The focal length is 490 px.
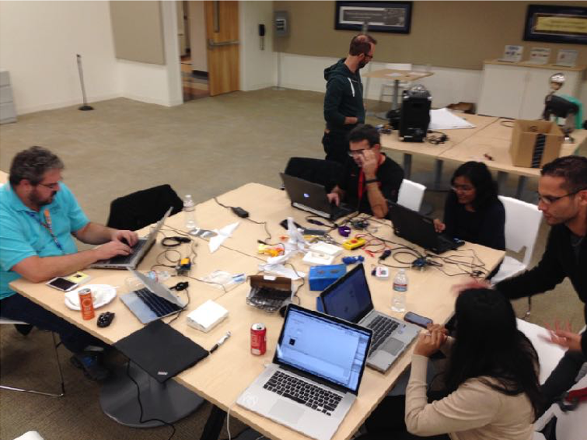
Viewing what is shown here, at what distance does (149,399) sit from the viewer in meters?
2.42

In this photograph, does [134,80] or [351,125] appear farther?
[134,80]

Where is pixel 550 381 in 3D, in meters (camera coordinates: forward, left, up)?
(2.05, -1.07, -0.68)

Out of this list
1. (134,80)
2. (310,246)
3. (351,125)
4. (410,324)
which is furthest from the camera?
(134,80)

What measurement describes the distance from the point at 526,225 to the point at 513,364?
5.20 feet

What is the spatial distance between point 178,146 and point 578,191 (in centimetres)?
503

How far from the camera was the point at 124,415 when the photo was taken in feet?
7.60

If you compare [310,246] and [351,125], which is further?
[351,125]

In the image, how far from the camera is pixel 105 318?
1929 millimetres

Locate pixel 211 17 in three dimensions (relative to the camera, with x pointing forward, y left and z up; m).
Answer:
(8.25, 1.39, 3.41)

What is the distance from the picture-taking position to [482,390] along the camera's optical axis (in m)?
1.42

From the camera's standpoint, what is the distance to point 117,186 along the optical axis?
4846 millimetres

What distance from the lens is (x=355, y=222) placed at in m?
2.80

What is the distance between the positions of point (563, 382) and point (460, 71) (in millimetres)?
6579

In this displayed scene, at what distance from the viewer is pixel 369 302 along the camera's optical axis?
2.04 metres

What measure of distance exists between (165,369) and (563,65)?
710 centimetres

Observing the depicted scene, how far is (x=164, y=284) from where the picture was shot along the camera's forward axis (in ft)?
7.19

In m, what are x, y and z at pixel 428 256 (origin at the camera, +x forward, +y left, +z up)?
(2.47, -0.68, -0.18)

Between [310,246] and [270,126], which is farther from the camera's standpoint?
[270,126]

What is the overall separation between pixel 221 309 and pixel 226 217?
0.95 metres

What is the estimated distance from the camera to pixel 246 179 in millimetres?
5129

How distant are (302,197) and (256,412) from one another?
1553 millimetres

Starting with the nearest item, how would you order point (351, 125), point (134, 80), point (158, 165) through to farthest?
point (351, 125) < point (158, 165) < point (134, 80)
